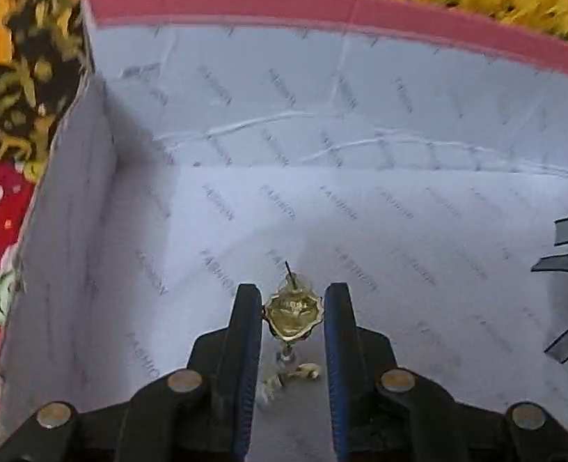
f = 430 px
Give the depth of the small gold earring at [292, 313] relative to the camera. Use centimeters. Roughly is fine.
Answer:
It's roughly 13 centimeters from the lens.
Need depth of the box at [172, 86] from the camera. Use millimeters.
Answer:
The depth is 154 millimeters.
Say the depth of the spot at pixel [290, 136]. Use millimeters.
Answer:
Its depth is about 184 millimeters.
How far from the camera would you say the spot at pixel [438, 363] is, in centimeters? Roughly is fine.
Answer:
15 centimeters, roughly.
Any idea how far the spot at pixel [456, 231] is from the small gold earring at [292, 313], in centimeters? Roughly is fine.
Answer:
Somewhere around 10 centimeters.
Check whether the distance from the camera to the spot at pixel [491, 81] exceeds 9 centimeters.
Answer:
Yes.
